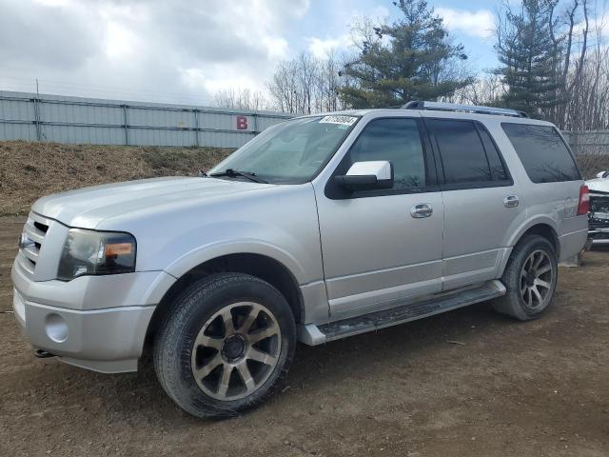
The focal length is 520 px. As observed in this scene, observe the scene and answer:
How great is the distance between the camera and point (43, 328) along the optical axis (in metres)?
2.84

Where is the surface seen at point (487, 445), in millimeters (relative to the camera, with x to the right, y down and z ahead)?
(1005, 1188, 2850)

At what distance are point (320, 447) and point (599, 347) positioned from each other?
2.89 m

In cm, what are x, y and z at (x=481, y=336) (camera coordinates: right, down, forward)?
(158, 96, 463)

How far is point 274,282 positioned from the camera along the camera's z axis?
3465 millimetres

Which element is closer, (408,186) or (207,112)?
(408,186)

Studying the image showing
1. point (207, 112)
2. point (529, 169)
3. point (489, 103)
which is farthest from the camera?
point (489, 103)

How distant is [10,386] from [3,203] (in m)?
11.5

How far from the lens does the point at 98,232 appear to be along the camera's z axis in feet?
9.04

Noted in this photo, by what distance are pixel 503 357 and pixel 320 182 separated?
2100mm

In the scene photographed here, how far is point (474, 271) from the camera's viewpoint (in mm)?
4430

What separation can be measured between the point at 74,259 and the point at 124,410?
3.45 feet

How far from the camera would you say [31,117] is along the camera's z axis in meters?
19.1

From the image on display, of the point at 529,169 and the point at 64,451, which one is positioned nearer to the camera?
the point at 64,451

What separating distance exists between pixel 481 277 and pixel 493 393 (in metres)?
1.27

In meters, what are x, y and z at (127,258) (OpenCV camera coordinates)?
(-0.93, 0.16, 2.74)

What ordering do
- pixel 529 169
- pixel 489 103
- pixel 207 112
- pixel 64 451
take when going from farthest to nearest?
pixel 489 103 → pixel 207 112 → pixel 529 169 → pixel 64 451

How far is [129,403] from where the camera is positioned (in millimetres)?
3299

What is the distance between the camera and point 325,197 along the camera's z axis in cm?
345

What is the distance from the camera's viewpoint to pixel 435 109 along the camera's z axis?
15.0 feet

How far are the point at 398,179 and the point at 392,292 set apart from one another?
85cm

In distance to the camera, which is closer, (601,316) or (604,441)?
(604,441)

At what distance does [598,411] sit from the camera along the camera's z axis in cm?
326
